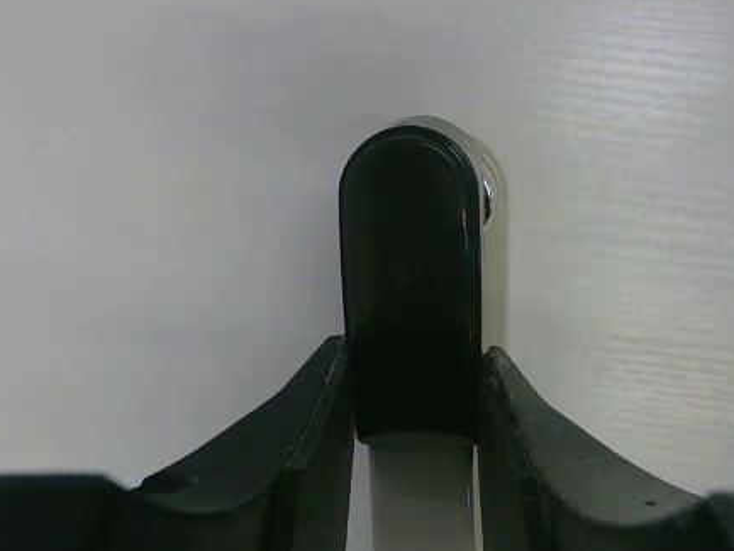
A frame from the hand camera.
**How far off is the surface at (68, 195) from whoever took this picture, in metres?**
Around 0.207 m.

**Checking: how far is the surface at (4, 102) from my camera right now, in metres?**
Around 0.211 m.

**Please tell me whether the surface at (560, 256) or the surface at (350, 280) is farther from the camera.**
The surface at (560, 256).

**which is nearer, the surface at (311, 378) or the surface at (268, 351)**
The surface at (311, 378).

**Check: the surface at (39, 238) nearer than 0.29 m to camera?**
Yep.

